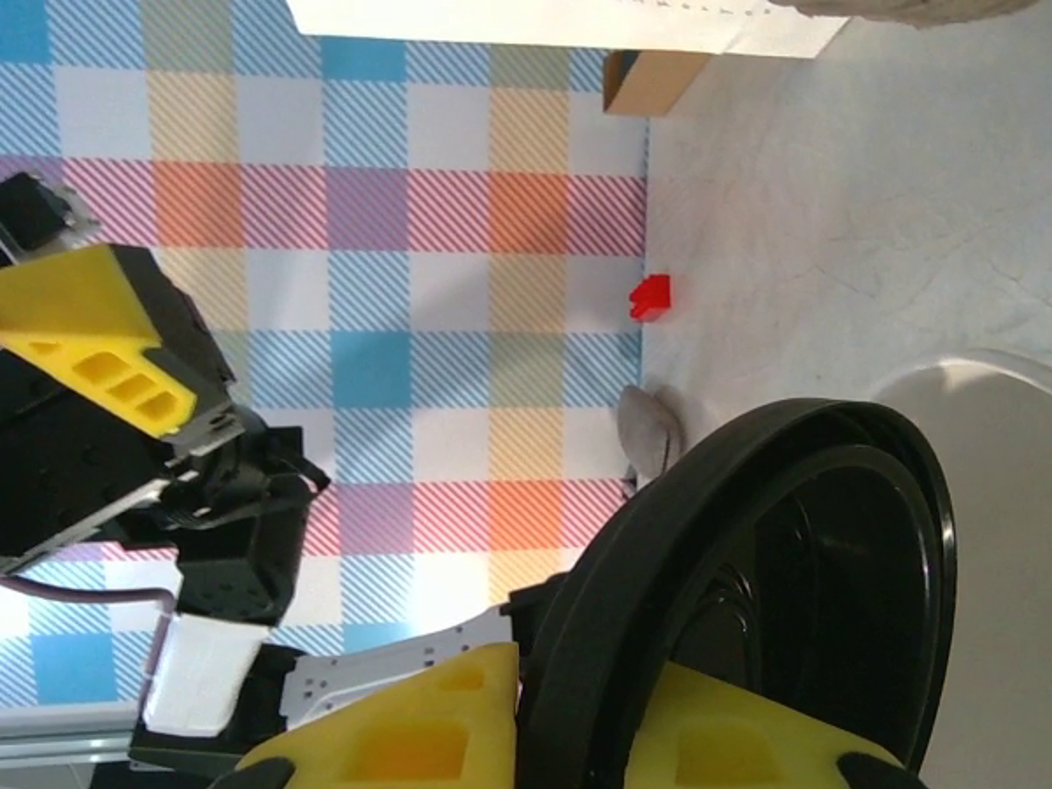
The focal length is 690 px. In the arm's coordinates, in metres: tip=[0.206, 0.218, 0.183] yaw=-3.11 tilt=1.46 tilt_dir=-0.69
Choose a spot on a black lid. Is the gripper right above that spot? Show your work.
Black lid: at (824, 581)
Where the gripper would land: right of the picture
Error right in the picture ≈ -0.048 m
Error up in the picture ≈ 0.015 m
Picture right, in the arm's axes = (cos(yaw), sin(yaw)) = (cos(-3.11), sin(-3.11)) = (-1.000, -0.032)
Picture up, in the arm's axes = (-sin(yaw), cos(yaw)) = (0.032, -1.000)
Move = error right · picture right + error up · picture up = -0.048 · (-1.000, -0.032) + 0.015 · (0.032, -1.000) = (0.048, -0.013) m
New position = tip + move = (0.206, 0.218) + (0.048, -0.013) = (0.254, 0.205) m
Length of the move = √(0.048² + (-0.013)²) = 0.050 m
Lined up (within 0.02 m)? 0.050 ≥ 0.02, so no
